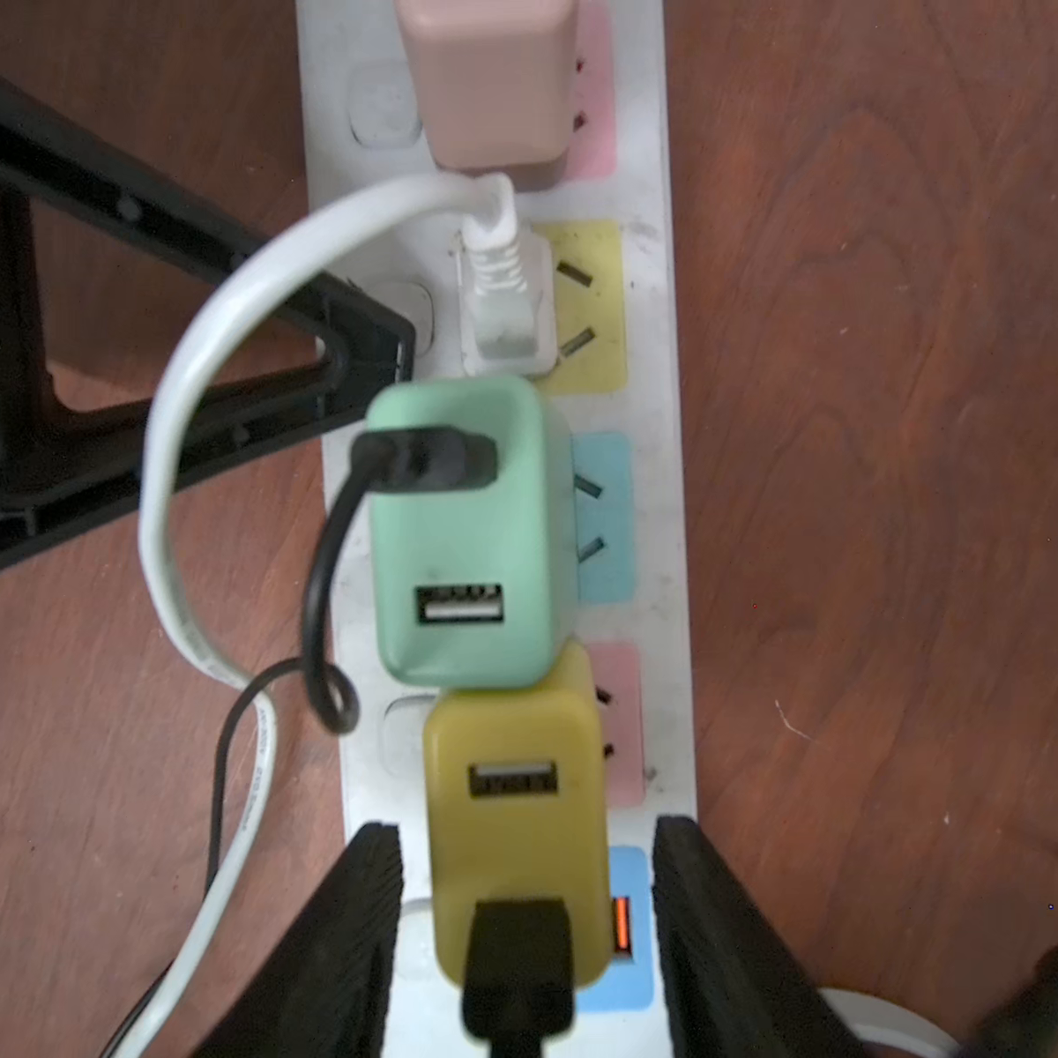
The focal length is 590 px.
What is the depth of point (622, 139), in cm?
12.5
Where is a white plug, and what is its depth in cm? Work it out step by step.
Position in the image: (510, 336)
Endpoints: (457, 278), (553, 272)
Span in the image = sqrt((553 - 457)^2 + (278 - 272)^2) = 96 px
Physical span ≈ 1.8 cm
Depth = focal length * physical span / span in the image = 590 * 1.8 / 96 = 11.1 cm
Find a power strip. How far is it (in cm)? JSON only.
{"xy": [603, 218], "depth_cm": 12.5}
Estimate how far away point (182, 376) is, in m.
0.076
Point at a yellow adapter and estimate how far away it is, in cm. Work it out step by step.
Position in the image: (516, 773)
Endpoints: (428, 821), (605, 812)
Span in the image = sqrt((605 - 428)^2 + (821 - 812)^2) = 177 px
Physical span ≈ 2.5 cm
Depth = focal length * physical span / span in the image = 590 * 2.5 / 177 = 8.3 cm
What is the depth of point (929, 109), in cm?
15.2
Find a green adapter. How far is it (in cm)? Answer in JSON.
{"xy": [474, 553], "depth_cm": 8.1}
